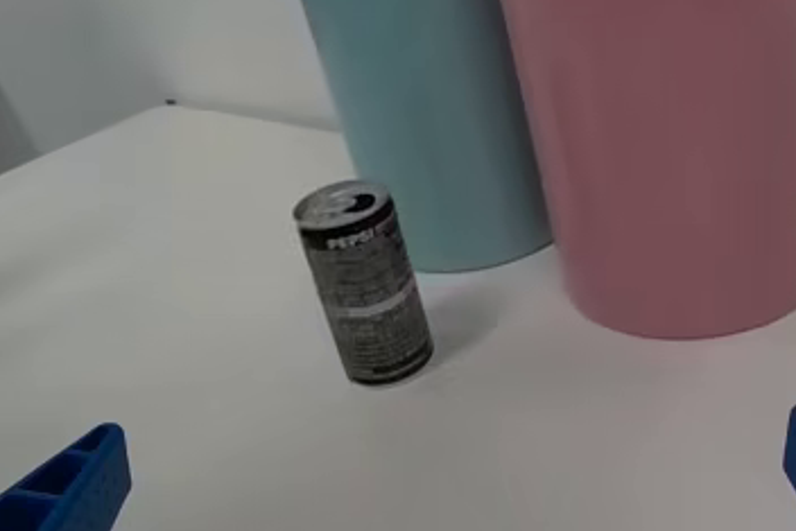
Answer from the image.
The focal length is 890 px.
At its longest, the can measures roughly 0.111 meters.
To grasp the can, the gripper must open about 0.050 meters.
Weighing the light blue bin at 410,35 against the pink bin at 665,59 for camera distance, the nearer is the pink bin.
The picture puts the can at a depth of 0.451 meters.
